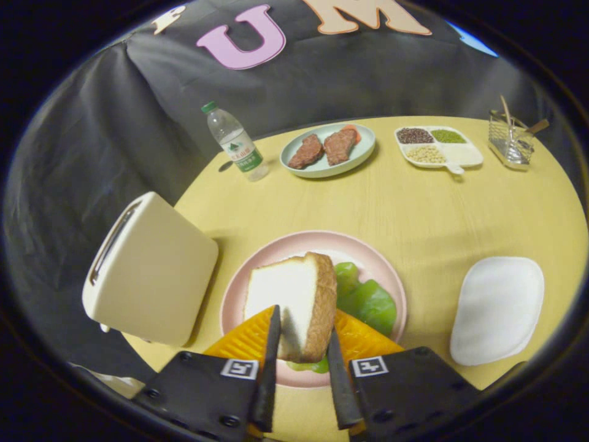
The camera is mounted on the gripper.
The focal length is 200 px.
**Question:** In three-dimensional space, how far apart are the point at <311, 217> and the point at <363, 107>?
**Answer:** They're about 46.4 cm apart.

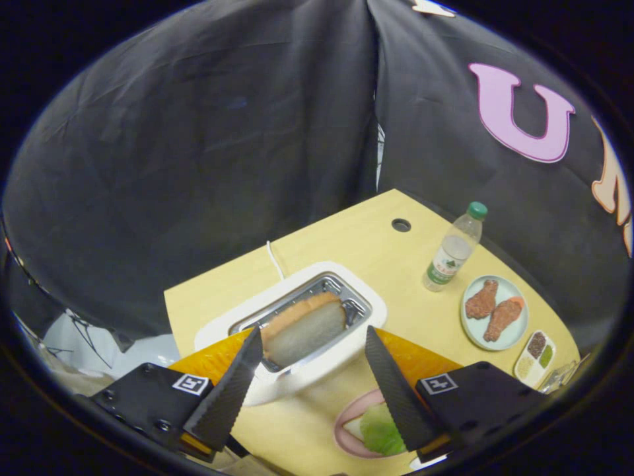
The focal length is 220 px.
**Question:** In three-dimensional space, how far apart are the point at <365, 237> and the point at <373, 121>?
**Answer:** They're about 46.9 cm apart.

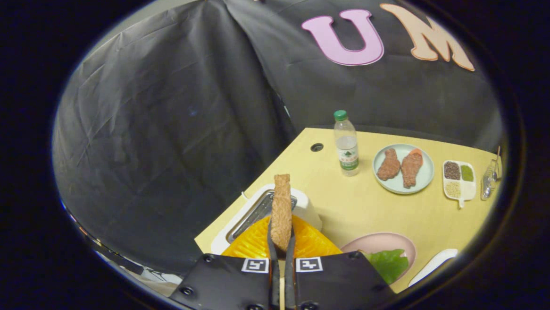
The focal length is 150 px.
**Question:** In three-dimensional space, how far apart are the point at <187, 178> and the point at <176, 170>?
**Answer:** They're about 6.9 cm apart.

